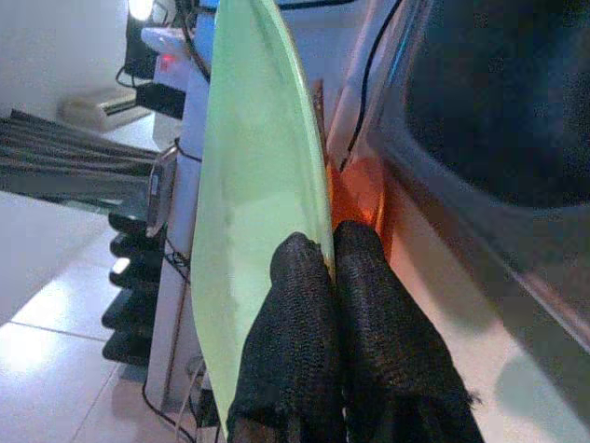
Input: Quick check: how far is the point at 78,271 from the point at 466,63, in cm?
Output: Roughly 102.9 centimetres.
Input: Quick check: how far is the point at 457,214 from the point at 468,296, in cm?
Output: Roughly 5.6 centimetres.
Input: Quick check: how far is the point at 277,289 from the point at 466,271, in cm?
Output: Roughly 15.7 centimetres.
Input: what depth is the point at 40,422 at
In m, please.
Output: It's about 0.679 metres away.
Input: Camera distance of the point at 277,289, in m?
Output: It's 0.073 metres away.
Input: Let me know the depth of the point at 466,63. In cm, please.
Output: Approximately 37.5 centimetres.
